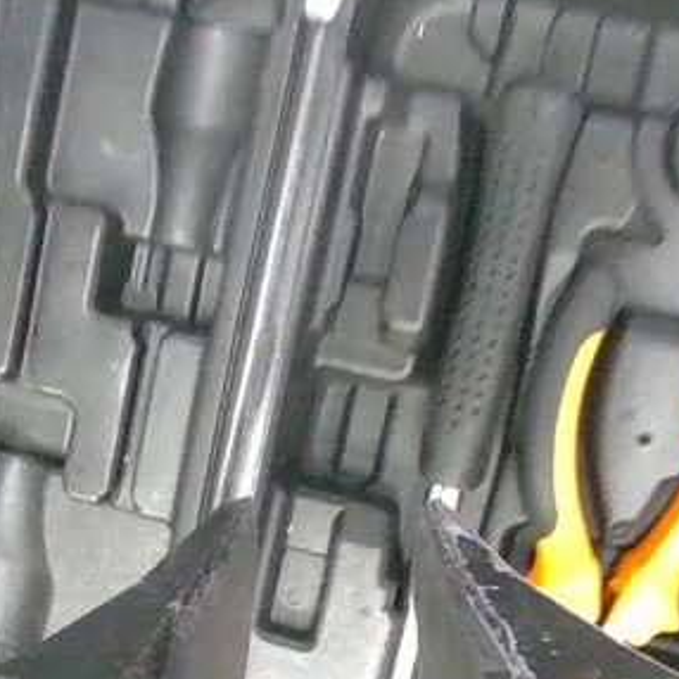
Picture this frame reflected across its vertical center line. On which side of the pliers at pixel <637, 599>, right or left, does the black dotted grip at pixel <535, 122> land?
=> right
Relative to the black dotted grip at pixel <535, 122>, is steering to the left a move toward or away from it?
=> away from
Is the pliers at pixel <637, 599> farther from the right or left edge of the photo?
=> left
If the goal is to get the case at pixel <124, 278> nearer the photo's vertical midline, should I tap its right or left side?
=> left
